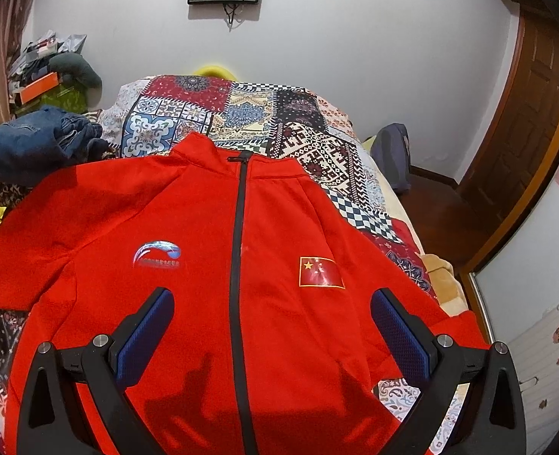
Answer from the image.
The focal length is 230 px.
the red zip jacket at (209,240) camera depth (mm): 267
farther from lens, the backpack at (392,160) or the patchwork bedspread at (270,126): backpack
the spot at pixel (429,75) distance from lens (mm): 1058
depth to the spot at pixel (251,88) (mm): 649
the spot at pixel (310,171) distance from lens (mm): 486
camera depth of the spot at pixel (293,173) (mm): 360
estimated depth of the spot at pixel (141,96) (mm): 459
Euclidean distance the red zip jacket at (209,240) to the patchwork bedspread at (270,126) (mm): 356
